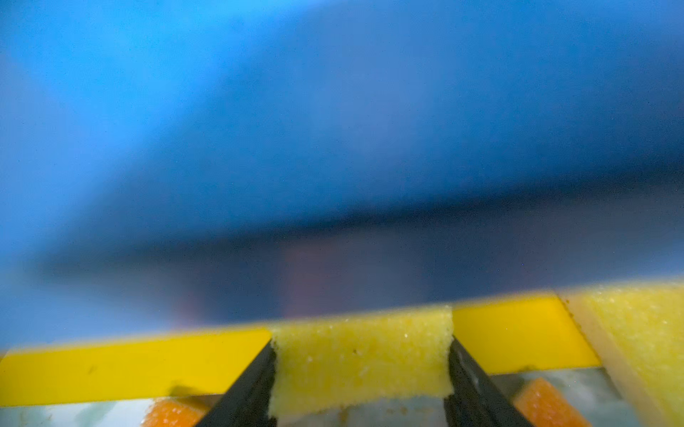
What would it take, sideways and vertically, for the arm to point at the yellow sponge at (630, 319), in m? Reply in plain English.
Jog 0.116 m to the right and 0.004 m up.
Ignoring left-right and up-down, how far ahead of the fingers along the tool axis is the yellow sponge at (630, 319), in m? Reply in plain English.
0.009 m from the fingertips.
